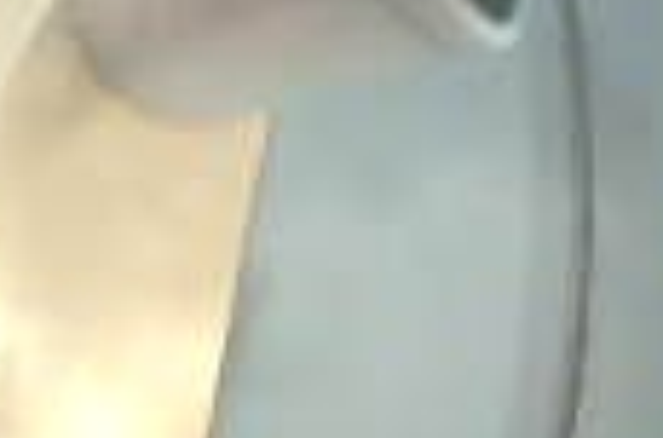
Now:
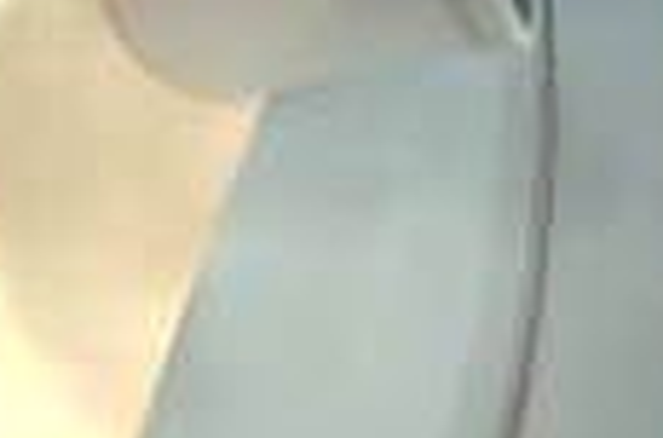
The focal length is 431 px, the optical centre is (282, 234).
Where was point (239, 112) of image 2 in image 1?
[243, 138]
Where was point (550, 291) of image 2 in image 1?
[598, 236]
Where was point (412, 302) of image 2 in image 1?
[461, 263]
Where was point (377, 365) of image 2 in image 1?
[434, 331]
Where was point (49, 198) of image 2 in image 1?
[79, 256]
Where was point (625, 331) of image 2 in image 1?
out of view
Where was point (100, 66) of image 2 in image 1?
[100, 121]
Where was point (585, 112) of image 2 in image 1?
[611, 42]
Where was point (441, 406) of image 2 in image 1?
[500, 365]
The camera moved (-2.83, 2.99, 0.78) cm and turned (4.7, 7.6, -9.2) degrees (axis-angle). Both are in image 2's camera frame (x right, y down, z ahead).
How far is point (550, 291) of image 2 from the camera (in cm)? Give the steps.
Match in image 1: (598, 236)
Lens distortion: too large to triangulate
Estimated depth ≈ 54.9 cm
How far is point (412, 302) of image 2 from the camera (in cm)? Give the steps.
Match in image 1: (461, 263)
Lens distortion: too large to triangulate
Estimated depth ≈ 67.2 cm
